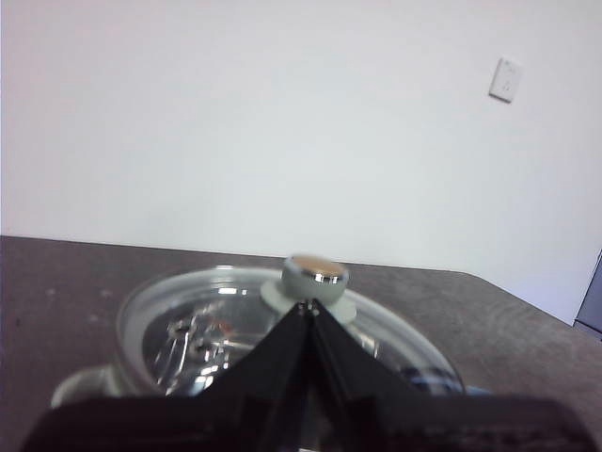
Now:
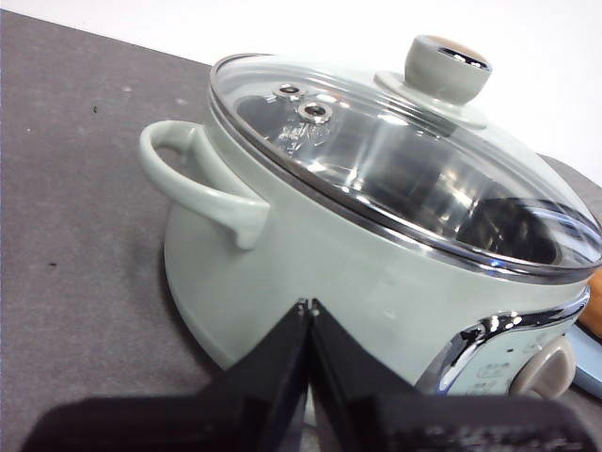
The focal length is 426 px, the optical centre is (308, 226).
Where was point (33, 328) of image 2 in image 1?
out of view
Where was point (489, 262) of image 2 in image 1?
out of view
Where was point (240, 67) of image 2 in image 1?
[146, 300]
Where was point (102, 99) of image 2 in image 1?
[26, 308]
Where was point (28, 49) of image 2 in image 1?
out of view
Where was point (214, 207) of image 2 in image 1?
out of view
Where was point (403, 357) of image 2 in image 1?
out of view
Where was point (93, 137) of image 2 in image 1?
[15, 354]
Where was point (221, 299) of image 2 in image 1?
out of view
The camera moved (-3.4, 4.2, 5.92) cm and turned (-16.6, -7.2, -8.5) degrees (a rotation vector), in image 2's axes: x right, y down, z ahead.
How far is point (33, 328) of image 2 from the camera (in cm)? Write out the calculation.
Same point in image 1: out of view, so can't triangulate
Estimated depth ≈ 22.9 cm
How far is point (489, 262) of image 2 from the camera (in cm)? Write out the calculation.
Same point in image 1: out of view, so can't triangulate
Estimated depth ≈ 17.8 cm
